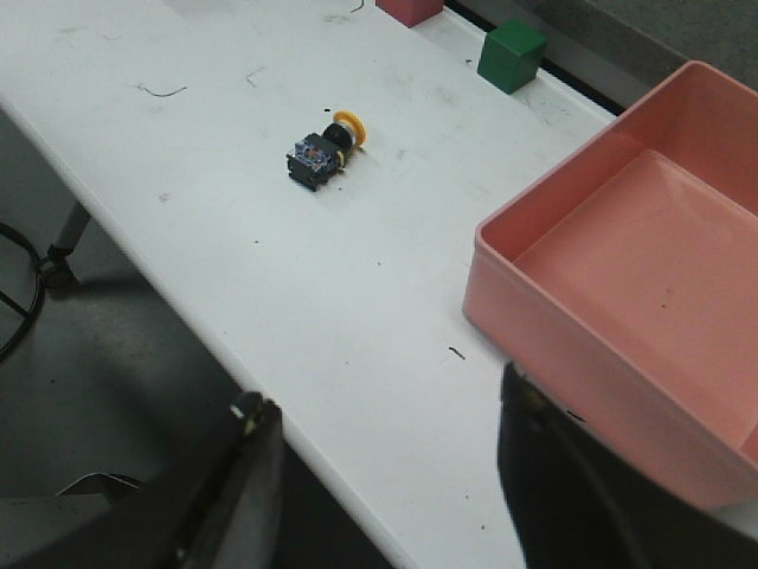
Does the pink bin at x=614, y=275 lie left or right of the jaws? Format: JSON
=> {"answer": "right"}
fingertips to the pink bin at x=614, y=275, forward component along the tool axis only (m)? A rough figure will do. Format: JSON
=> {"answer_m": 0.38}
